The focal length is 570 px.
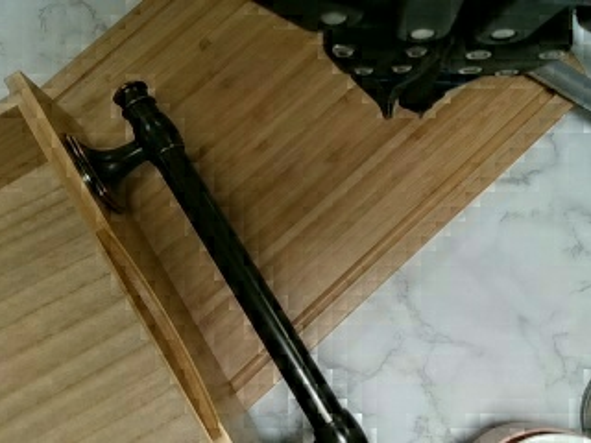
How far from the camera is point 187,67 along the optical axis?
0.459 meters

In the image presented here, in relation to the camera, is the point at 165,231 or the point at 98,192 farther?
the point at 165,231

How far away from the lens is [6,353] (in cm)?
42.5

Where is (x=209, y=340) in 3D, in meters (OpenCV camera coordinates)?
(-0.064, 0.089, 0.427)

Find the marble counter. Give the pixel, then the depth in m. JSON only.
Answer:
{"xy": [536, 277], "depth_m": 0.440}

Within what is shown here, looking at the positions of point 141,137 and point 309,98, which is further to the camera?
point 309,98

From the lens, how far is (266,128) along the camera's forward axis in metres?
0.450

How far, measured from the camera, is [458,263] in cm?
44.3

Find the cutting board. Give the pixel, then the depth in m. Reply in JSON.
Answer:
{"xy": [333, 176], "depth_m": 0.443}

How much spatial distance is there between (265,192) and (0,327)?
0.222 meters

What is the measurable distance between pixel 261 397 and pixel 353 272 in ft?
0.381

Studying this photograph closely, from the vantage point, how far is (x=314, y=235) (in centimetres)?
43.7

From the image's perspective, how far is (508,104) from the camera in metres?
0.451

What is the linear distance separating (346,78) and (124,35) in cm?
18.4

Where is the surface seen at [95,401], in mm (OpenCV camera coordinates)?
(-148, 133, 421)

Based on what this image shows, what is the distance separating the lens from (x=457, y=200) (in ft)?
1.449

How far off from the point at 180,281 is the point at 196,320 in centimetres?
3.2

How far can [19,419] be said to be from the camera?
42.0cm
